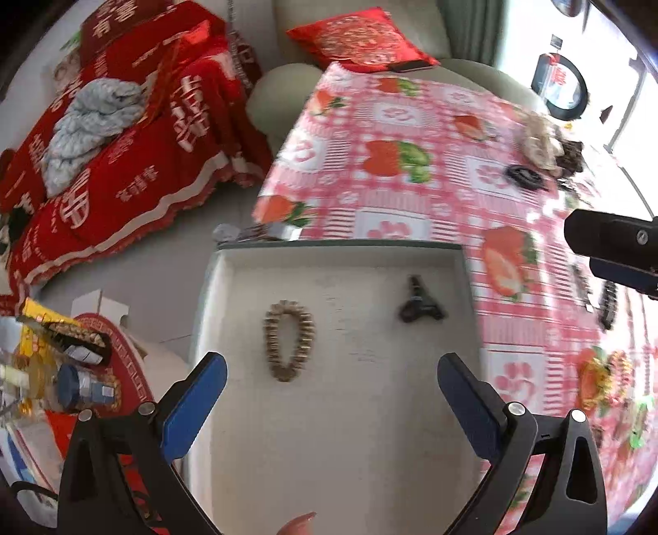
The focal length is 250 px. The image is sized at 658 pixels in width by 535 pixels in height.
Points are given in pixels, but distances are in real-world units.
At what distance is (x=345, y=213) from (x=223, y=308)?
5.82 inches

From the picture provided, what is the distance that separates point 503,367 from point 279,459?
19.7cm

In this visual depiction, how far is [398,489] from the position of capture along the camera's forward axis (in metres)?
0.138

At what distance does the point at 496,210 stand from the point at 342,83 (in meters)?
0.361

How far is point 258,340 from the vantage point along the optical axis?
199 millimetres

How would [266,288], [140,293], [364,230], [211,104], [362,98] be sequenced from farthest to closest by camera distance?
[140,293] → [211,104] → [362,98] → [364,230] → [266,288]

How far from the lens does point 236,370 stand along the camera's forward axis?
0.191 metres

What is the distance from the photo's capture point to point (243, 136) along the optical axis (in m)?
0.698

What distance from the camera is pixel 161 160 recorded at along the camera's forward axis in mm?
665

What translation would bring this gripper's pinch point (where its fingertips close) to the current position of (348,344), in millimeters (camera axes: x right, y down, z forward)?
(13, 13, 60)

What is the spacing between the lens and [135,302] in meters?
0.857

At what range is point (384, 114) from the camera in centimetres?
32.3

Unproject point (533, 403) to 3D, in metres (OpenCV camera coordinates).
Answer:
(0.179, 0.109, 0.152)

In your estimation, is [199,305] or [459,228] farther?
[459,228]

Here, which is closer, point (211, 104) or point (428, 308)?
point (428, 308)

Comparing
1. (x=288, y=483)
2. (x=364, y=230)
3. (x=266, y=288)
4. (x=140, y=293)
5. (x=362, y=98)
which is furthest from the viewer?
(x=140, y=293)

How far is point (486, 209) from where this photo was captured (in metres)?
0.235

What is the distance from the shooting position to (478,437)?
63mm

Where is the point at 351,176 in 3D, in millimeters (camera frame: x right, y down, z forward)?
(22, -118, 269)

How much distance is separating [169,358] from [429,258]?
27.50 inches

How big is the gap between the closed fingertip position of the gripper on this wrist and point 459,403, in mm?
71

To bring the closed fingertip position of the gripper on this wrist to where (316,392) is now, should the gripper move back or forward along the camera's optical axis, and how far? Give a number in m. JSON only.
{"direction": "forward", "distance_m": 0.046}

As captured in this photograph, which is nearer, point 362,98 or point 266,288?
point 266,288

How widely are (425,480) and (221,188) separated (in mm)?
1188

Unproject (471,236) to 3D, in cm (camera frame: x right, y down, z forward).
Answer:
(14.0, -4.5, 22.3)

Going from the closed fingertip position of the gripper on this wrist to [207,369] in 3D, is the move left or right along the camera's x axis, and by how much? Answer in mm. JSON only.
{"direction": "left", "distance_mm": 50}

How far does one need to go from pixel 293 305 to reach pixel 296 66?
0.848m
